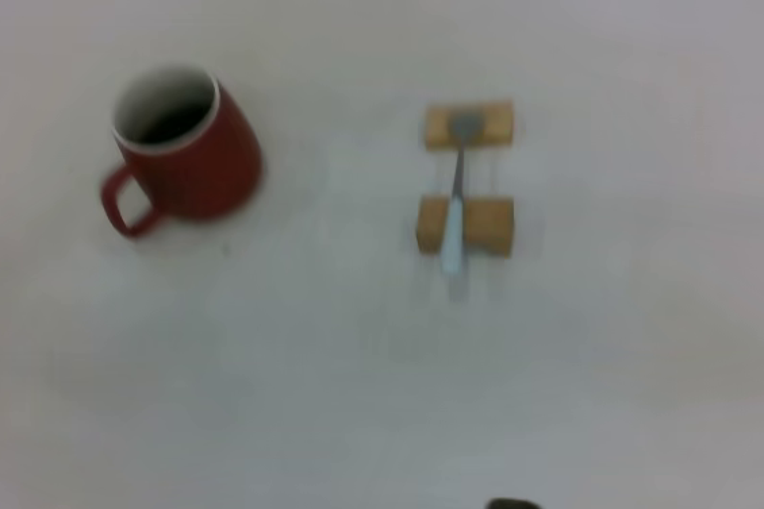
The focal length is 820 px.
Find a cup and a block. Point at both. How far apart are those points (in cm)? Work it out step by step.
Cup: pixel (188, 145), depth ≈ 53.8 cm
Block: pixel (488, 216), depth ≈ 53.5 cm
Gap in the image plane ≈ 20.1 cm
Depth gap = 53.8 − 53.5 = 0.3 cm
Total distance = √(gap in the image plane² + depth gap²) = √(20.1² + 0.3²) = 20.1 cm
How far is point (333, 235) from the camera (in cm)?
58.5
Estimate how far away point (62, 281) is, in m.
0.618
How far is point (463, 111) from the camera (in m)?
0.598
